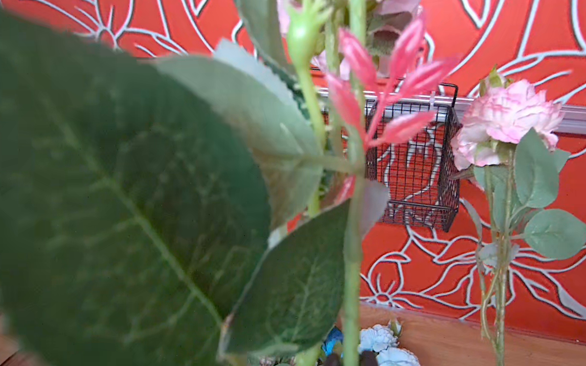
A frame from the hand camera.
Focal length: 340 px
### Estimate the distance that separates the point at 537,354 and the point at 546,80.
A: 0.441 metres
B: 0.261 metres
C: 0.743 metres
A

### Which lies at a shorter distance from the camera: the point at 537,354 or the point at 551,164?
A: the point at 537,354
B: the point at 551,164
B

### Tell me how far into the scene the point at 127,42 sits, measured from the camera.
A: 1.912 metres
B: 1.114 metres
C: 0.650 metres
C

